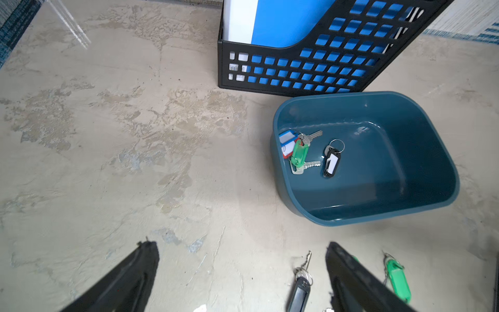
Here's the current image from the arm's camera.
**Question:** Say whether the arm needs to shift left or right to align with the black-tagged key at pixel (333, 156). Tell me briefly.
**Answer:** Should be right.

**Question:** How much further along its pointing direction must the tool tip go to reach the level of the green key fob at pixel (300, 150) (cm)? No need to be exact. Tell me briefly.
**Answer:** The green key fob at pixel (300, 150): 19 cm.

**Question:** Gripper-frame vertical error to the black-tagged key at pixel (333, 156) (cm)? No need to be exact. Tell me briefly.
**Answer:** The gripper should go 5 cm down.

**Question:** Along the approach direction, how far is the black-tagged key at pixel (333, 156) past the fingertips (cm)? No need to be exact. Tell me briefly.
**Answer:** The black-tagged key at pixel (333, 156) is 19 cm ahead.

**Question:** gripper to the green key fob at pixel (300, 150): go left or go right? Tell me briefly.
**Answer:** Right, that's it.

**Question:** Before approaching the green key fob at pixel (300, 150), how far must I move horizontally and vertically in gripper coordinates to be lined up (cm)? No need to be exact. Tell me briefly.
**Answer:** Move the gripper 10 cm right and 4 cm down.

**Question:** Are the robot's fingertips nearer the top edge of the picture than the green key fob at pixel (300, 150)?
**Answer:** No.

